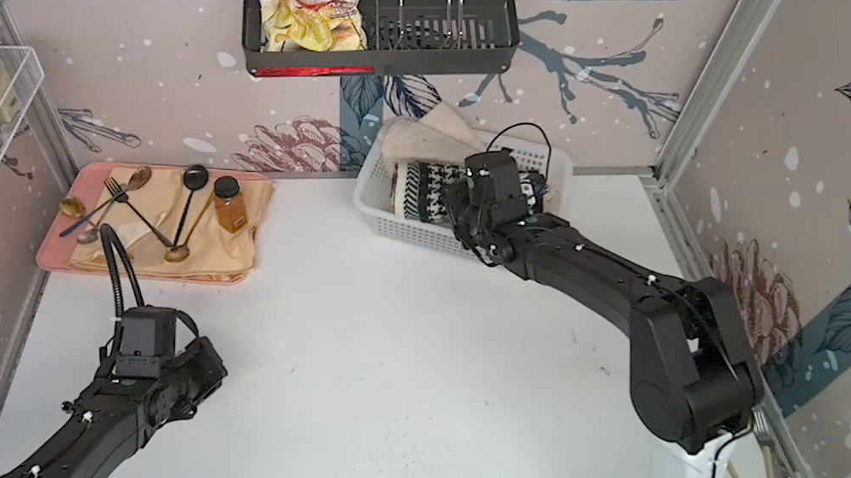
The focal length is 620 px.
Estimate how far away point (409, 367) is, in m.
0.97
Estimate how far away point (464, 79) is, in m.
1.15
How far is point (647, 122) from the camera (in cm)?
122.4
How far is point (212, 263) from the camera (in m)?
1.08
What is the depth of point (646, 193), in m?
1.21
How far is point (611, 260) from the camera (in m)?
0.63
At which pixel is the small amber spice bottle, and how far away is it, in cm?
(231, 215), 109.9 cm
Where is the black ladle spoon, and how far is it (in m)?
(196, 178), 1.216 m
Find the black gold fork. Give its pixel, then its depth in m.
(114, 189), 1.202 m
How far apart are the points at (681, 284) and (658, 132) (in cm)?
77.2
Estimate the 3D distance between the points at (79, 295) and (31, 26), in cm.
46.0
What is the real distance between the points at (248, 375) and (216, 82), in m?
0.53
